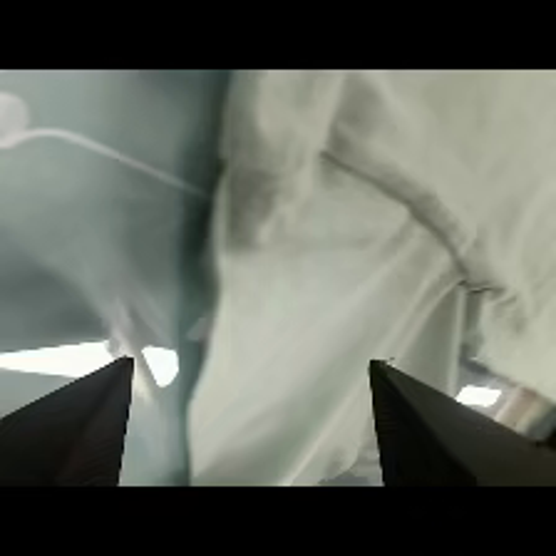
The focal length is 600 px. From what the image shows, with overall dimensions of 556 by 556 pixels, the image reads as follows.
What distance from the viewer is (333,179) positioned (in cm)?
20.9

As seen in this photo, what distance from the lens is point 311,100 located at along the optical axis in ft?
0.600

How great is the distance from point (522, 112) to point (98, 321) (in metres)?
0.201

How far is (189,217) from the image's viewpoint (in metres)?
0.180

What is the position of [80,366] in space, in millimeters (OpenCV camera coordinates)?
(-55, 24, 184)

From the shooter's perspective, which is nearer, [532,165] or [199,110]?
[199,110]

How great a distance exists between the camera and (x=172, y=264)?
0.185 meters

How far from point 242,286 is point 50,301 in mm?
69

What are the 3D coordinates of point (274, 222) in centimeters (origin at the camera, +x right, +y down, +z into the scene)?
(0.5, -2.2, 20.3)

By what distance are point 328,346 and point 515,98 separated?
13.1cm

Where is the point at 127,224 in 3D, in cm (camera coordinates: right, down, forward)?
(-3.7, -1.8, 16.8)

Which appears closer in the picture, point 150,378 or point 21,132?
point 21,132

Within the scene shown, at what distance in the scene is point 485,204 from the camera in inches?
11.31

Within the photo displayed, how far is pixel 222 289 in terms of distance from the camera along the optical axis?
205mm

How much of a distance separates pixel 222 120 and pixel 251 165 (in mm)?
20

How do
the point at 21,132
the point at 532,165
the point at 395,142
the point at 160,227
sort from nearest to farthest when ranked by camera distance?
1. the point at 21,132
2. the point at 160,227
3. the point at 395,142
4. the point at 532,165

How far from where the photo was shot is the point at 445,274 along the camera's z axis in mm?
301

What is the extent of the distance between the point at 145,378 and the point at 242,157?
0.083 metres

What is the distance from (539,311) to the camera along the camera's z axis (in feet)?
1.379

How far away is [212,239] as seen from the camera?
0.190m

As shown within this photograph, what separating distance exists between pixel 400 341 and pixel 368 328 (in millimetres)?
37

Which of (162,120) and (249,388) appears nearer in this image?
(162,120)

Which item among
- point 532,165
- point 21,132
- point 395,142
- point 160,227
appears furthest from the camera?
point 532,165
